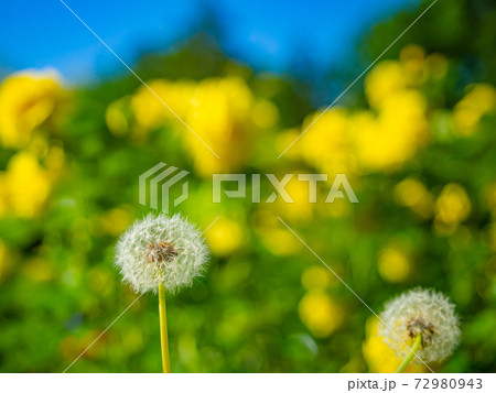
Input: Report the point-to-point distance between the dandelion seed @ [161, 261] and the dandelion stem @ [163, 329]. Tell me briefly.
Output: Estimated: 5.1 centimetres.
Input: Check whether the spot at pixel [176, 227] lies at a greater depth than the dandelion stem @ [163, 329]. (yes/no)
Output: Yes
Input: What's the camera depth reading for the dandelion seed @ [161, 261]? Tell me briefly.
Output: About 45.0 centimetres.
Input: Checking: how far is the spot at pixel [131, 247] from the spot at pixel [153, 270]? Answer in a sentence.
Output: That's roughly 3.0 centimetres.
